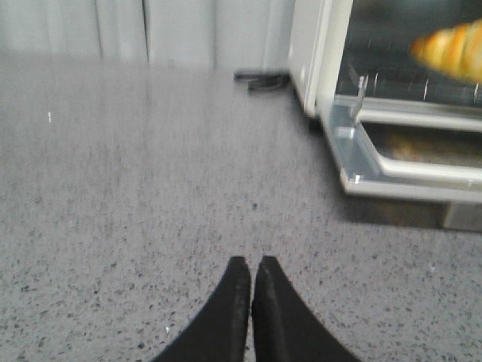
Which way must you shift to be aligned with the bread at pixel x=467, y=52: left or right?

The bread at pixel x=467, y=52? right.

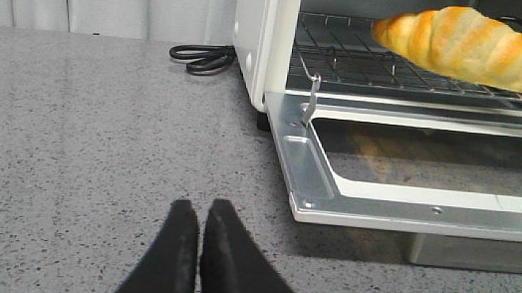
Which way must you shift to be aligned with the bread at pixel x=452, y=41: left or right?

The bread at pixel x=452, y=41? right.

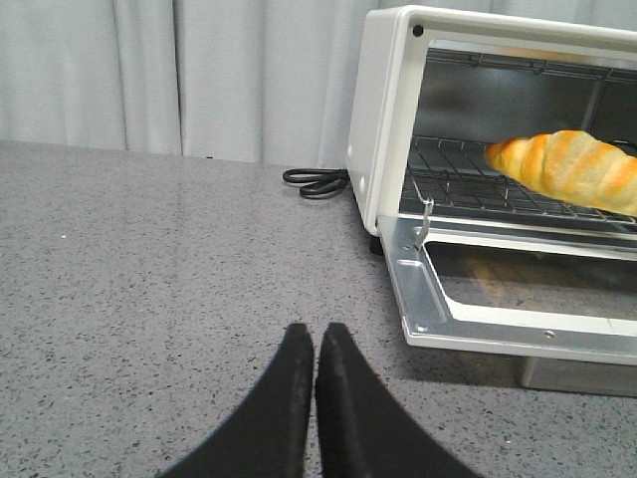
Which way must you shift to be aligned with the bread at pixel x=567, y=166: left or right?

The bread at pixel x=567, y=166? right.

